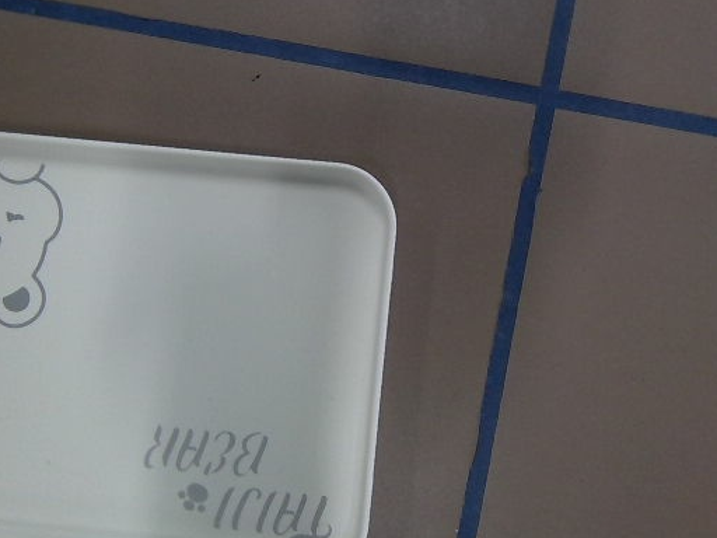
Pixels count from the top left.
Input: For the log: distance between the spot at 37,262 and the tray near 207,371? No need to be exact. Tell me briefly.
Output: Approximately 4 inches.
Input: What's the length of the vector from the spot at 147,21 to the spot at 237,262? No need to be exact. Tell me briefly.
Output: roughly 6 inches
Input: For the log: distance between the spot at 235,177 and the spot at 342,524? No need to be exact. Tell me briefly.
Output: ~8 inches
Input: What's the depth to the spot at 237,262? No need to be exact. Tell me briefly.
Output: 14 inches.
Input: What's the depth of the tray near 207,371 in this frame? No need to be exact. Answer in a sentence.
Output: The camera is 14 inches from the tray near 207,371.
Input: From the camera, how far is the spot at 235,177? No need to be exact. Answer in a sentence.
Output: It's about 14 inches away.
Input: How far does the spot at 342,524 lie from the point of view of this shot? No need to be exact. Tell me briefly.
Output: Maybe 14 inches.
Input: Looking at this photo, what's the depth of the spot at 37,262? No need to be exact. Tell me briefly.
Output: Looks like 14 inches.
